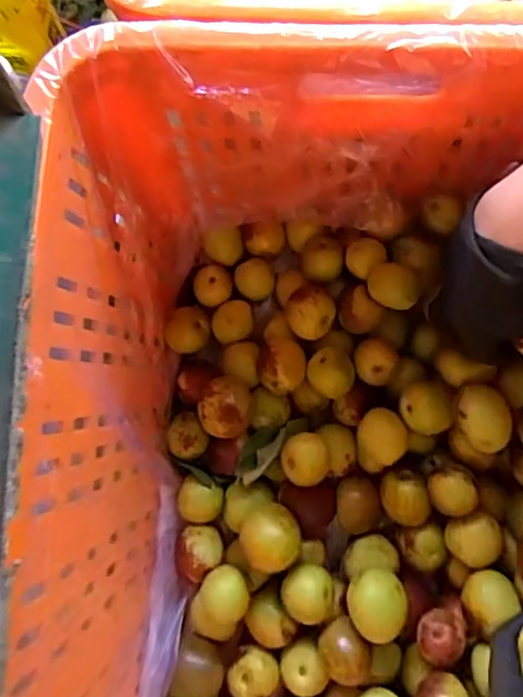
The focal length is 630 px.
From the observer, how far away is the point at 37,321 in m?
0.326

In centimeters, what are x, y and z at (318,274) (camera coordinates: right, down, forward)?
(4.7, -6.4, 50.8)

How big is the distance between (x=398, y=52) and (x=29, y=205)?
213mm

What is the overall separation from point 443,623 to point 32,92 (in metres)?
0.441

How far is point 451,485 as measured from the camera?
48.4 centimetres

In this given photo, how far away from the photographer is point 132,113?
0.365 m

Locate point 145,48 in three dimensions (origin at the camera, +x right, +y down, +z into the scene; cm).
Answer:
(-6.4, -16.3, 31.2)

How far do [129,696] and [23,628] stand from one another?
0.190 meters

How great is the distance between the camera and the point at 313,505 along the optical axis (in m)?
0.512

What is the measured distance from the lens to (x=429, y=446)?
20.31 inches

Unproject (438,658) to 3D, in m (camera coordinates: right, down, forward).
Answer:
(0.122, 0.198, 0.486)

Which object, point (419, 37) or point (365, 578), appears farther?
point (365, 578)

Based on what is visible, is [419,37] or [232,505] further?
[232,505]

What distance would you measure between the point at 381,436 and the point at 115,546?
0.197 meters

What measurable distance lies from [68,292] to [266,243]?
0.711ft

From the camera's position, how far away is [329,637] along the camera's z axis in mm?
498

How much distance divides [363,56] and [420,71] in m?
0.035

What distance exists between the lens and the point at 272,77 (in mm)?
328

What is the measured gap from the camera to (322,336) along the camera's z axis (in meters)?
0.515

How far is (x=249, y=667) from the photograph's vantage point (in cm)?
51.6
